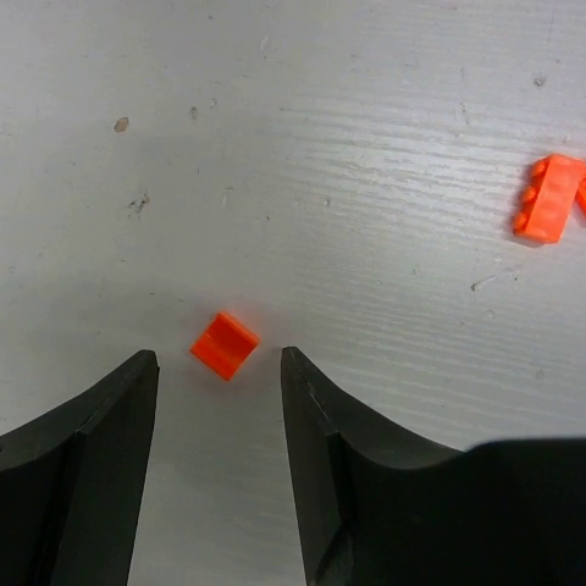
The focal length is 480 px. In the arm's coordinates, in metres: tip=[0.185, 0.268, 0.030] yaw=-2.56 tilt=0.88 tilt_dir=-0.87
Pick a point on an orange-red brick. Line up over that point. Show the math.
Orange-red brick: at (225, 347)
Spot straight below the gripper: (220, 357)
Gap right in the picture ≈ 0.001 m
Gap up in the picture ≈ 0.003 m
Picture right, in the arm's axes = (cos(yaw), sin(yaw)) = (cos(-2.56), sin(-2.56)) = (-0.836, -0.549)
Picture up, in the arm's axes = (-sin(yaw), cos(yaw)) = (0.549, -0.836)
Move = gap right × picture right + gap up × picture up = 0.001 × (-0.836, -0.549) + 0.003 × (0.549, -0.836) = (0.001, -0.003) m
New position = tip + move = (0.185, 0.268) + (0.001, -0.003) = (0.186, 0.265) m
Length of the move = √(0.001² + (-0.003)²) = 0.003 m
Lined up before the move (within 0.02 m)? 0.003 < 0.02, so yes
